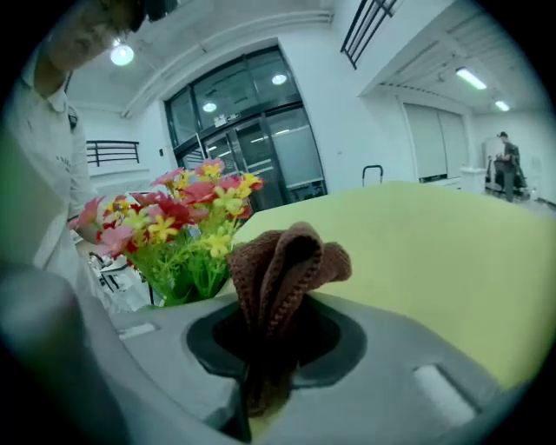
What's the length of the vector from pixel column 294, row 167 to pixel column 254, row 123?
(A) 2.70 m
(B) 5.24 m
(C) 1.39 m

(C) 1.39 m

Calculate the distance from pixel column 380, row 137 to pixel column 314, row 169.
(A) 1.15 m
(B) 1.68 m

(B) 1.68 m

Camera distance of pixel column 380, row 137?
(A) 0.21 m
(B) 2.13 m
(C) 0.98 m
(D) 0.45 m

(B) 2.13 m

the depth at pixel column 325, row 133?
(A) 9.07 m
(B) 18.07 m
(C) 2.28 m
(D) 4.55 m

(C) 2.28 m

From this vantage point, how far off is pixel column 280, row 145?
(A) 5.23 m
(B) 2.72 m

(B) 2.72 m

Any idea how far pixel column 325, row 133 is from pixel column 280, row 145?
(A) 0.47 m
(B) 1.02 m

(B) 1.02 m

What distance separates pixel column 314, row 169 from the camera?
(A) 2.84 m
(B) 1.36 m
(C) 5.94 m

(A) 2.84 m

